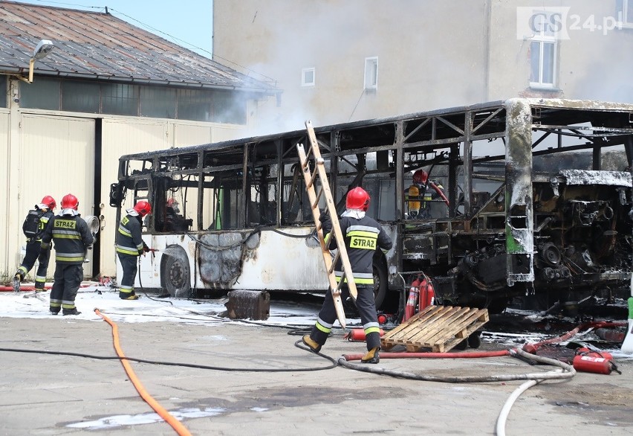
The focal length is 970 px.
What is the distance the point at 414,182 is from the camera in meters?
14.2

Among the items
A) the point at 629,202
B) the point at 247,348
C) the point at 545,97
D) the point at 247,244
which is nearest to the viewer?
the point at 247,348

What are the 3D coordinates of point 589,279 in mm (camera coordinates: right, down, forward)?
(3323, 746, 11766)

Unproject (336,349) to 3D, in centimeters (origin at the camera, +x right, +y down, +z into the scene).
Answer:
(21, 137, 1008)

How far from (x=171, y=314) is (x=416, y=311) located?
392 centimetres

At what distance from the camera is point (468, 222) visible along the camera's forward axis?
38.7 ft

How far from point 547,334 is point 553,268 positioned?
1.05 m

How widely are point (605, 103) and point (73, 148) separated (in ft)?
43.7

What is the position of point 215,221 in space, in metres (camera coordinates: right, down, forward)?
(-1.76, 0.06, 16.77)

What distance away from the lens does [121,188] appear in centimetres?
1864

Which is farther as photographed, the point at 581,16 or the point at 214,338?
the point at 581,16

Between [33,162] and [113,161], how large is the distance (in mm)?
1771

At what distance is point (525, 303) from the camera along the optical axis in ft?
48.5

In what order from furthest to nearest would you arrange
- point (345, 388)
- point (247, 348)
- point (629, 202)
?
point (629, 202) > point (247, 348) > point (345, 388)

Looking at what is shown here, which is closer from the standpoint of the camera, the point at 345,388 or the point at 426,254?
the point at 345,388

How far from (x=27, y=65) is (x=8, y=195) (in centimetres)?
284

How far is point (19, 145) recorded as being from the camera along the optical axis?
20984 mm

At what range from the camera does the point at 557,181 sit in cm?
1136

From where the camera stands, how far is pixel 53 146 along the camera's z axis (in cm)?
2144

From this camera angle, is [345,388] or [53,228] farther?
[53,228]

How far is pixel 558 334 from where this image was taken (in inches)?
468

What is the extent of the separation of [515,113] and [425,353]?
10.9 feet

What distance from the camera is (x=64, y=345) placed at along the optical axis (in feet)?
31.9
